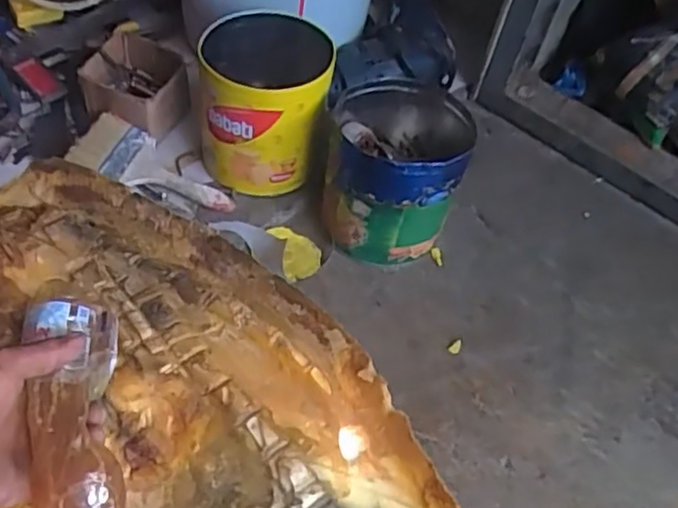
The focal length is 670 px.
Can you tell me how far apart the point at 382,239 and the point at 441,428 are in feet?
0.702

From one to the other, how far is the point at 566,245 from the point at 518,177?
4.67 inches

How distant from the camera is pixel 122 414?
49.4 cm

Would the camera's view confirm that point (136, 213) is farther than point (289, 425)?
Yes

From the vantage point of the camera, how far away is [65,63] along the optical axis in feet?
2.862

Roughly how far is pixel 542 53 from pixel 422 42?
0.192 m

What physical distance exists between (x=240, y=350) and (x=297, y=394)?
6.2cm

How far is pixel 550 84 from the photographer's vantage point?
39.90 inches

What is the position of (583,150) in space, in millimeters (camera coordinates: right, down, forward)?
(317, -134, 933)

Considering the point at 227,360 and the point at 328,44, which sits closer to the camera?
the point at 227,360

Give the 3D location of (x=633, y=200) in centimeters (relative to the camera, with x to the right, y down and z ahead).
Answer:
(36.8, -6.6, 90.3)

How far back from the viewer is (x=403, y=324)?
742 millimetres

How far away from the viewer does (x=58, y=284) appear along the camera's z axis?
48.5 cm

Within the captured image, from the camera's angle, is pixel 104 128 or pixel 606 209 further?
pixel 606 209

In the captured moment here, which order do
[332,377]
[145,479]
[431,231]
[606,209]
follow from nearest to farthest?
[145,479] < [332,377] < [431,231] < [606,209]

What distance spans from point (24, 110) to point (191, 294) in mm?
448

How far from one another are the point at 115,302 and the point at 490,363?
0.397m

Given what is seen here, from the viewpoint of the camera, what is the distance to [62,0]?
35.40 inches

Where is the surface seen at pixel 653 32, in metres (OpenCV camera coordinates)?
(0.381, -0.270, 0.890)

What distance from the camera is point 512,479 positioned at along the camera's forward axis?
64.3 cm

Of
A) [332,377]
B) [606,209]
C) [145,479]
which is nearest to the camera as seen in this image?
[145,479]

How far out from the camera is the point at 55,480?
38.7cm

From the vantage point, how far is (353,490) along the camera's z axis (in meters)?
0.480
